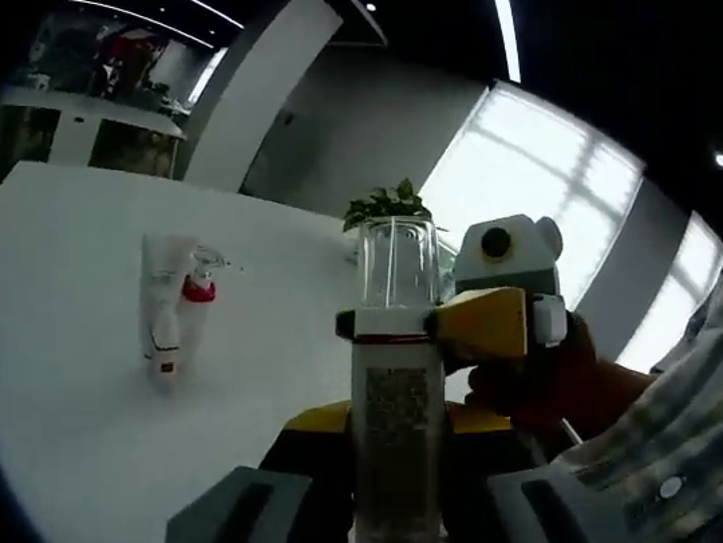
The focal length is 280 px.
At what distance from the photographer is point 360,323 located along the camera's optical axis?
0.318 feet

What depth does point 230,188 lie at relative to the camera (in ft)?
8.56

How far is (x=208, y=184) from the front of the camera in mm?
2380

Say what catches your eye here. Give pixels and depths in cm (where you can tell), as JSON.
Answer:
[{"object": "white table", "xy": [60, 377]}, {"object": "green plant", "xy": [388, 205], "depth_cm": 105.6}, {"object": "clear cap", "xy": [398, 263]}, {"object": "tall bottle", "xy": [395, 457], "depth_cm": 7.9}]

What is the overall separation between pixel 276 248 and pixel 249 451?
639 millimetres

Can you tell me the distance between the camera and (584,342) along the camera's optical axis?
0.531 ft

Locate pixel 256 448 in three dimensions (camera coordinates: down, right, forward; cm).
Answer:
(20.2, -12.8, 26.6)

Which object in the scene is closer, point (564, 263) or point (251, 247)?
point (251, 247)

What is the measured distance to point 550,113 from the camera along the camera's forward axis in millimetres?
1832

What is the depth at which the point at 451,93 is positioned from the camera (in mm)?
2246

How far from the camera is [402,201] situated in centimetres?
110.5

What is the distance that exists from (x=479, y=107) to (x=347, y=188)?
153.2 cm

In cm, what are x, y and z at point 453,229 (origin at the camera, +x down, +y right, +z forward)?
(-36.0, 78.6, 233.2)

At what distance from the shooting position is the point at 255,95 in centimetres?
211.5

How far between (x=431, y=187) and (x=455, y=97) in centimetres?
96.6

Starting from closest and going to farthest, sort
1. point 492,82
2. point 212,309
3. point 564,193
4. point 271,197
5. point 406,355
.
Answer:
point 406,355 < point 212,309 < point 564,193 < point 492,82 < point 271,197

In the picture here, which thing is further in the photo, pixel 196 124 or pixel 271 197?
pixel 271 197

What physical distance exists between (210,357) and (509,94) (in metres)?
2.91
